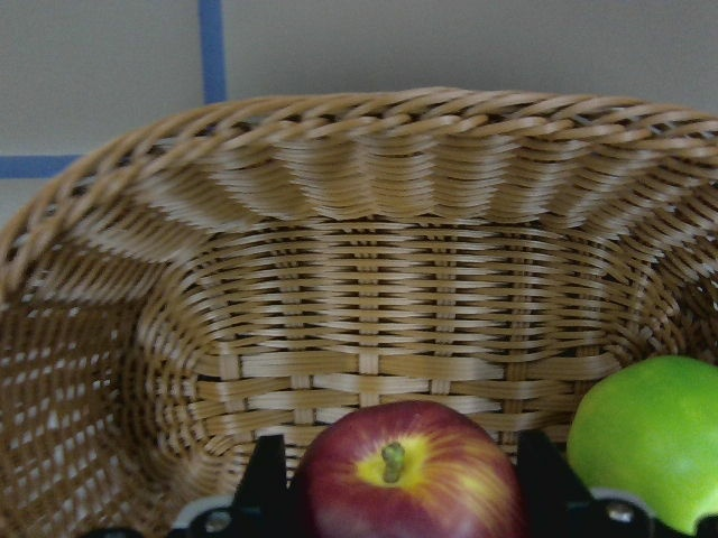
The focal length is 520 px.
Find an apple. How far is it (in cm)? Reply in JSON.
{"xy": [402, 470], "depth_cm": 13.9}
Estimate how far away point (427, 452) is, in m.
0.143
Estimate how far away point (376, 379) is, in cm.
23.7
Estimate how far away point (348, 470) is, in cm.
14.1
